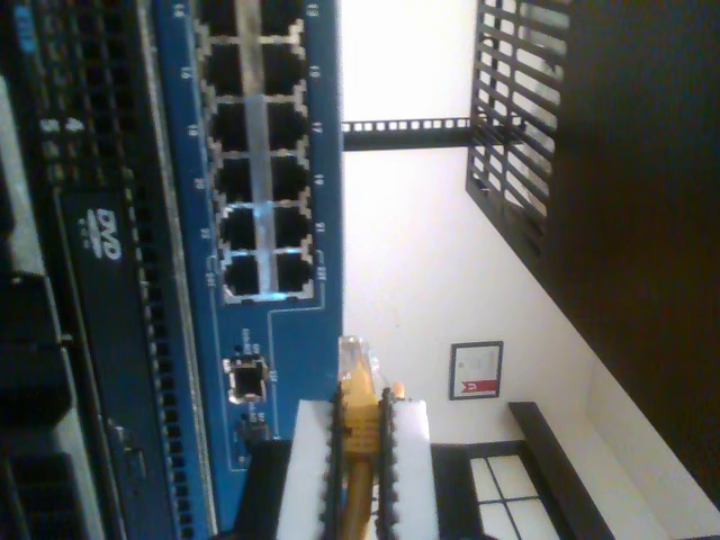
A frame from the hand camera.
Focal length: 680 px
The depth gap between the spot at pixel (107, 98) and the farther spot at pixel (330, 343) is 4.9 cm.
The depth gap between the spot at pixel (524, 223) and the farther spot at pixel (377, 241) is 324.2 cm.
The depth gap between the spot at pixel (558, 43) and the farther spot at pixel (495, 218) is 14.9 cm.
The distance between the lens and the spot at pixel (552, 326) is 412.2 cm.
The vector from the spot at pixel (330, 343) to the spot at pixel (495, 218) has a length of 37.6 cm.
